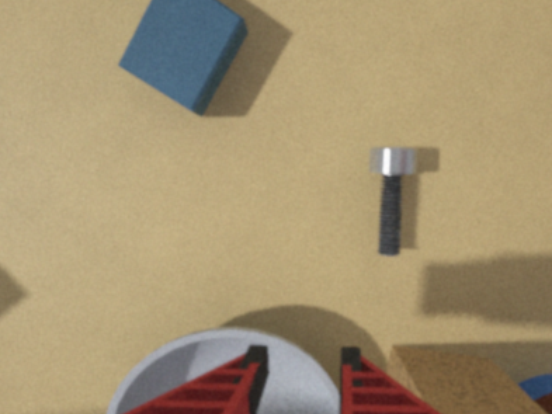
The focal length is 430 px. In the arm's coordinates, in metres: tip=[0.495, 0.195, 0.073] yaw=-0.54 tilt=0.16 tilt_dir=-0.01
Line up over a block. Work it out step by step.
Block: pixel (184, 42)
Spot straight below the gripper: (296, 282)
Error right in the picture ≈ -0.037 m
Error up in the picture ≈ 0.090 m
Picture right, in the arm's axes = (cos(yaw), sin(yaw)) = (cos(-0.54), sin(-0.54)) = (0.858, -0.514)
Picture up, in the arm's axes = (-sin(yaw), cos(yaw)) = (0.514, 0.858)
Move = error right × picture right + error up × picture up = -0.037 × (0.858, -0.514) + 0.090 × (0.514, 0.858) = (0.015, 0.096) m
New position = tip + move = (0.495, 0.195) + (0.015, 0.096) = (0.510, 0.291) m
Distance to move = √(0.015² + 0.096²) = 0.097 m
Lined up to begin with (within 0.02 m)? 0.097 ≥ 0.02, so no
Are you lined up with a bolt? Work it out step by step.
Bolt: pixel (391, 202)
Spot straight below the gripper: (296, 282)
Error right in the picture ≈ 0.038 m
Error up in the picture ≈ 0.037 m
Picture right, in the arm's axes = (cos(yaw), sin(yaw)) = (cos(-0.54), sin(-0.54)) = (0.858, -0.514)
Picture up, in the arm's axes = (-sin(yaw), cos(yaw)) = (0.514, 0.858)
Move = error right × picture right + error up × picture up = 0.038 × (0.858, -0.514) + 0.037 × (0.514, 0.858) = (0.052, 0.012) m
New position = tip + move = (0.495, 0.195) + (0.052, 0.012) = (0.547, 0.207) m
Distance to move = √(0.052² + 0.012²) = 0.053 m
Lined up (within 0.02 m)? 0.053 ≥ 0.02, so no
